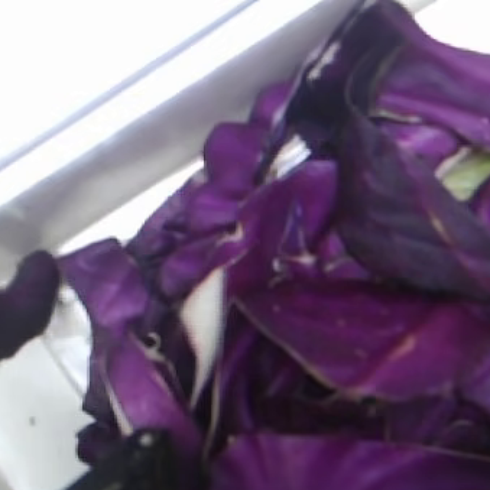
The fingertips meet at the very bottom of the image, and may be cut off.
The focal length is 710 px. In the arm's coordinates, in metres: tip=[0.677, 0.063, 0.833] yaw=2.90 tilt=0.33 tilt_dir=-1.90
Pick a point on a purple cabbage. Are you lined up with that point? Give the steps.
Purple cabbage: at (359, 363)
Spot straight below the gripper: (336, 470)
Error right in the image ≈ 0.004 m
Error up in the image ≈ 0.020 m
Image right, in the arm's axes = (cos(yaw), sin(yaw)) = (cos(2.90), sin(2.90)) = (-0.971, 0.239)
Image up, in the arm's axes = (-sin(yaw), cos(yaw)) = (-0.239, -0.971)
Move = error right × image right + error up × image up = 0.004 × (-0.971, 0.239) + 0.020 × (-0.239, -0.971) = (-0.009, -0.018) m
Target = tip + move = (0.677, 0.063) + (-0.009, -0.018) = (0.668, 0.045) m
Length of the move = √((-0.009)² + (-0.018)²) = 0.02012 m
Lined up (within 0.02 m)? 0.02012 ≥ 0.02, so no
